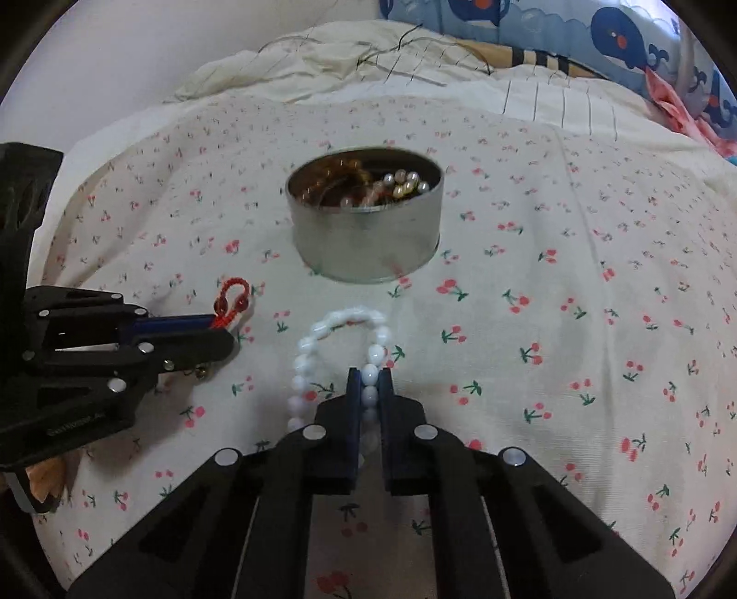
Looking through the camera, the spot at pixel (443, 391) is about eleven centimetres away.
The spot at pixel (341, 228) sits thirteen centimetres from the camera.
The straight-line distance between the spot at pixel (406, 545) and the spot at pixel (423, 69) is seventy-six centimetres.
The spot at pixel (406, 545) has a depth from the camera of seven centimetres.
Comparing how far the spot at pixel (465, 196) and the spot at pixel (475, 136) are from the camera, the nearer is the spot at pixel (465, 196).
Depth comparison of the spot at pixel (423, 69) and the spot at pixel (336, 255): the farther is the spot at pixel (423, 69).
